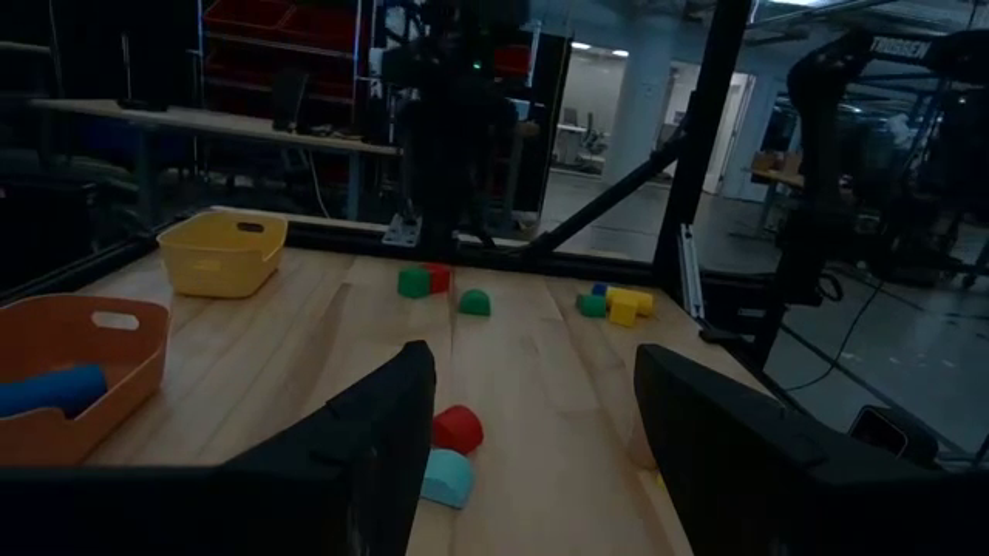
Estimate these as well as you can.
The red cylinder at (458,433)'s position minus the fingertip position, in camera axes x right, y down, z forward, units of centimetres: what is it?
(-3.9, 8.9, 25.1)

